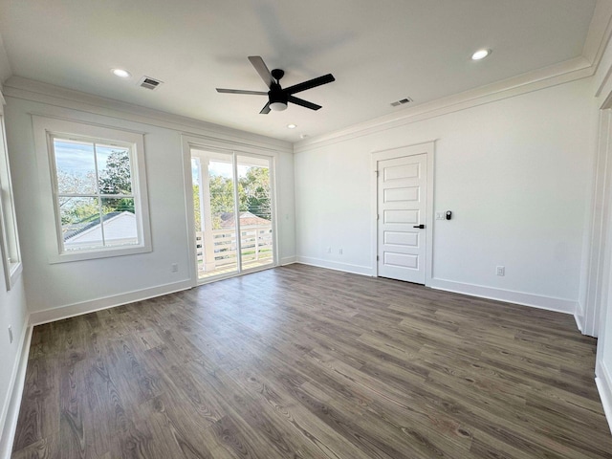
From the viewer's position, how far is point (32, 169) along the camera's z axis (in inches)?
114

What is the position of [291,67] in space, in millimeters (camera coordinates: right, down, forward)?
(-156, -1707, 2639)

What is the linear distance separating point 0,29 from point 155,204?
221cm

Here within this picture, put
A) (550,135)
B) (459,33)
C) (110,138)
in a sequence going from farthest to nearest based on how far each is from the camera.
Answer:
(110,138) > (550,135) > (459,33)

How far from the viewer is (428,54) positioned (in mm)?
2492

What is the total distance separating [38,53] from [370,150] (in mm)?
4239

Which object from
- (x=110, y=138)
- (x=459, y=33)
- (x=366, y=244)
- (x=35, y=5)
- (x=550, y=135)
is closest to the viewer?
(x=35, y=5)

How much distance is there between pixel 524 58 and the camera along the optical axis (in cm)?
257

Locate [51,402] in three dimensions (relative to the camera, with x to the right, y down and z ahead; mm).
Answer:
(-1751, 1186, 1721)

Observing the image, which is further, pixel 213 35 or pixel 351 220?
pixel 351 220

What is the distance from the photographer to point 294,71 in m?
2.72

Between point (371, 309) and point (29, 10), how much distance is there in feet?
13.4

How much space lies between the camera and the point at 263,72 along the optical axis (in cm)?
232

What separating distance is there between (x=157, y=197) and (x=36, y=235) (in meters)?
1.38

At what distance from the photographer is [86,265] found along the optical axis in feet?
10.7

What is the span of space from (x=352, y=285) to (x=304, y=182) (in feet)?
8.72

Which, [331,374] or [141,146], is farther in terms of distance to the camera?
[141,146]

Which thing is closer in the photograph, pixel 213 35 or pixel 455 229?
pixel 213 35

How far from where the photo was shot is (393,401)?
1.66m

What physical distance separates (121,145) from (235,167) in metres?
1.82

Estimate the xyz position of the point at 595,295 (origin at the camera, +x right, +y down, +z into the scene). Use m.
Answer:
(2.67, 0.61, 2.31)

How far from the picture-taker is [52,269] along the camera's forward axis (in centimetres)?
304

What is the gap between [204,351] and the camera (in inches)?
90.6
